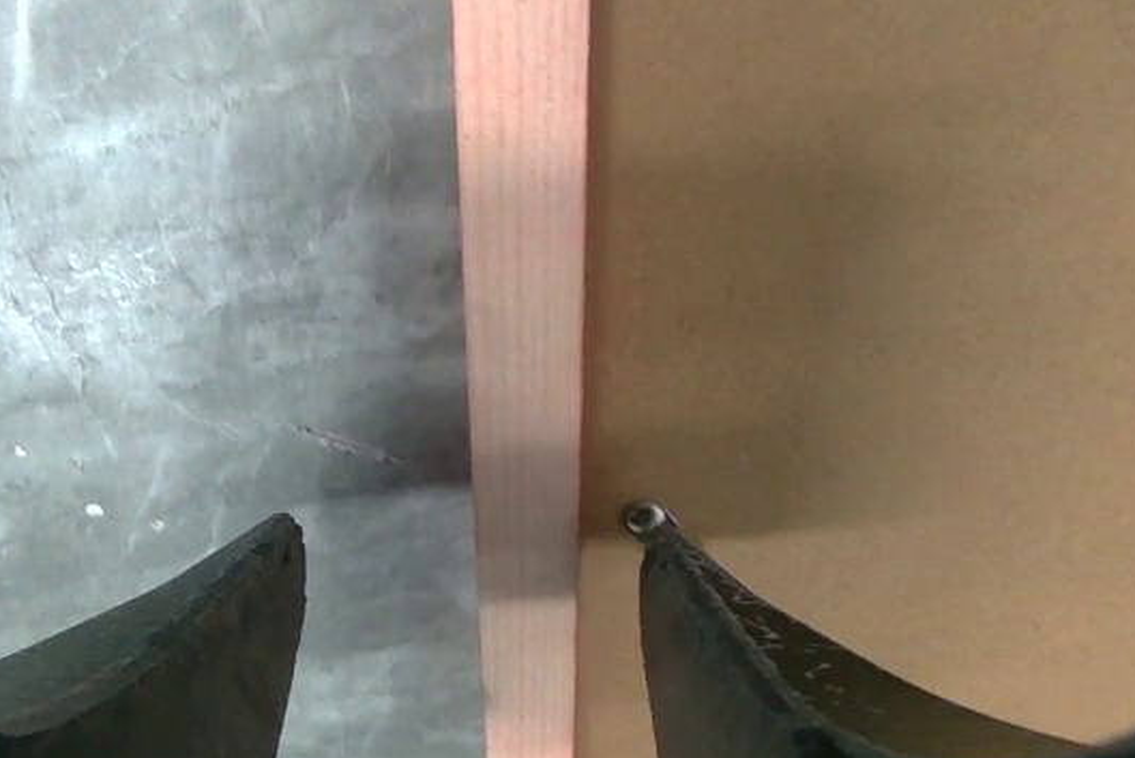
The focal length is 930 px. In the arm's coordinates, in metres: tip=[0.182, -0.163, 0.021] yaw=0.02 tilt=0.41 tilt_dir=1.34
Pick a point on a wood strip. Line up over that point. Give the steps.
Wood strip: at (541, 260)
Spot straight below the gripper: (468, 507)
Offset right in the image ~ 0.011 m
Offset up in the image ~ 0.044 m
Image right, in the arm's axes = (cos(yaw), sin(yaw)) = (cos(0.02), sin(0.02)) = (1.000, 0.020)
Image up, in the arm's axes = (-sin(yaw), cos(yaw)) = (-0.020, 1.000)
Move = offset right * image right + offset up * image up = 0.011 * (1.000, 0.020) + 0.044 * (-0.020, 1.000) = (0.010, 0.044) m
Target = tip + move = (0.182, -0.163) + (0.010, 0.044) = (0.192, -0.119) m
Length of the move = sqrt(0.010**2 + 0.044**2) = 0.045 m
Lined up before the move (within 0.02 m)? 0.045 >= 0.02, so no
